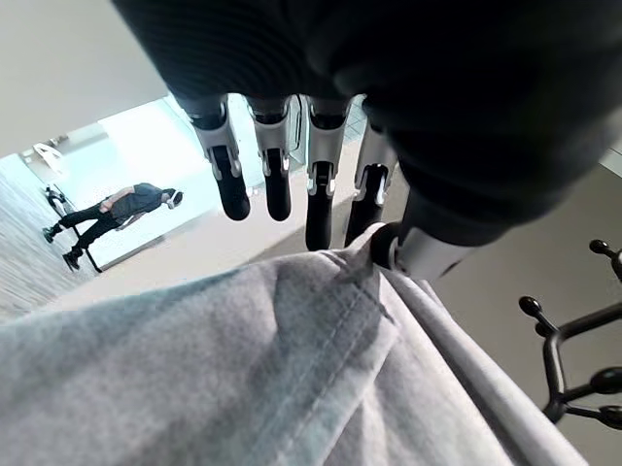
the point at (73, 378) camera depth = 3.5 inches
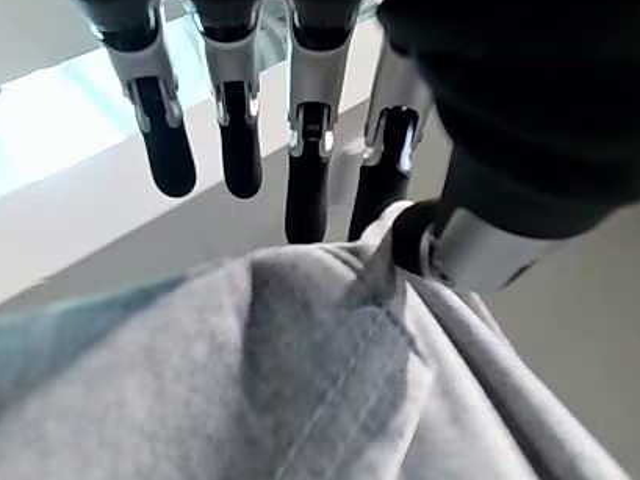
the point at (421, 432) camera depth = 3.7 inches
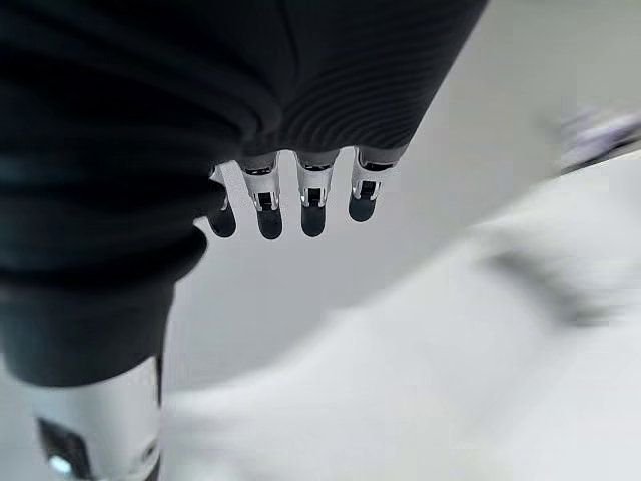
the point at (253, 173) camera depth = 6.8 inches
